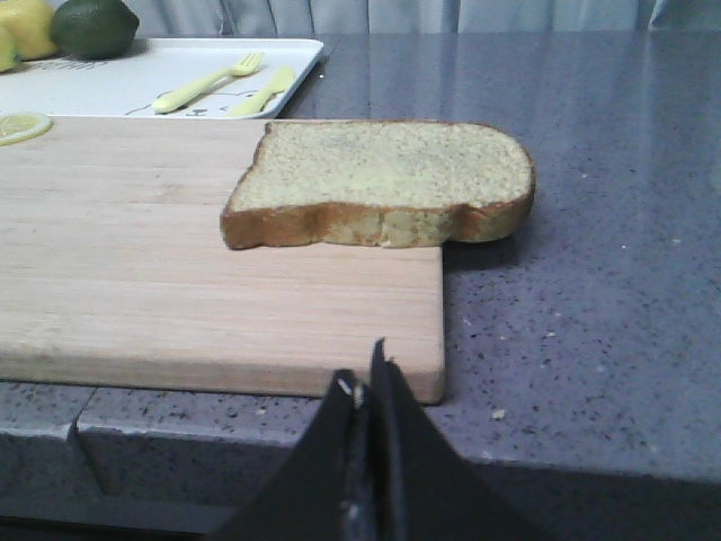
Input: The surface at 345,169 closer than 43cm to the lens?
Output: Yep
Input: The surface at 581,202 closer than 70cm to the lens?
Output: Yep
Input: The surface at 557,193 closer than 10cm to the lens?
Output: Nope
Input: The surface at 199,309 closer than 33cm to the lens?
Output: Yep
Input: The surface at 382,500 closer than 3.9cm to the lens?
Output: Nope
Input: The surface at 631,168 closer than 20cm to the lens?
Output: Nope
